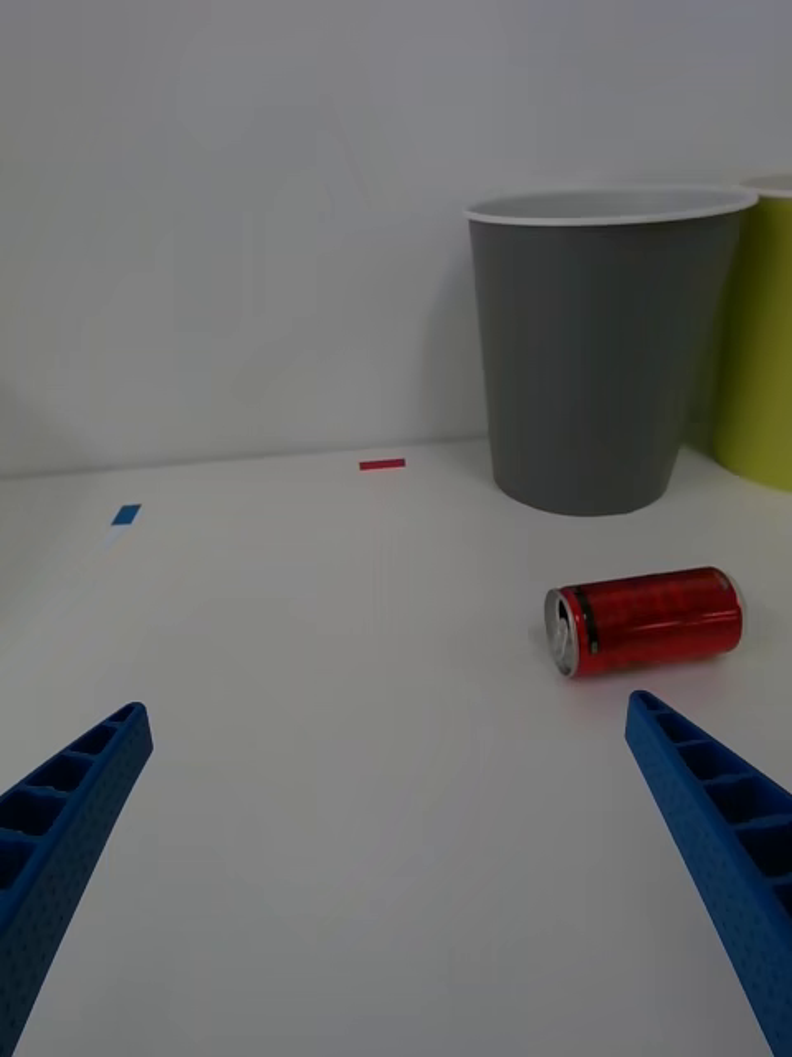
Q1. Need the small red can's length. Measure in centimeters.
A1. 10.9 centimetres.

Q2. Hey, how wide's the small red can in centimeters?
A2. 5.2 centimetres.

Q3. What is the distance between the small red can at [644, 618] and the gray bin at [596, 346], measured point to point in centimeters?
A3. 19.9 centimetres.

